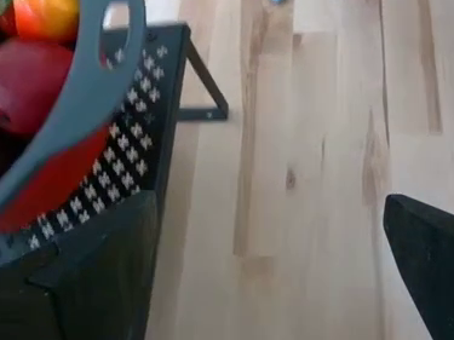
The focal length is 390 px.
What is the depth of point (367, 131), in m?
0.346
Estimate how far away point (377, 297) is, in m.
0.299
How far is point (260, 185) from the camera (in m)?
0.352
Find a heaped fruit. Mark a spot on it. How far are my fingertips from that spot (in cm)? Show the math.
Where the fingertips would meet: pixel (272, 208), depth: about 11.0 cm
Heaped fruit: pixel (32, 63), depth: about 16.8 cm
Ahead = object depth - fingertip depth = 16.8 - 11.0 = 5.8 cm
Right of the fingertips: about -9.8 cm
Down from the fingertips: about -5.2 cm
Total distance = sqrt(ahead^2 + right^2 + down^2) = sqrt(5.8^2 + (-9.8)^2 + (-5.2)^2) = 12.5 cm
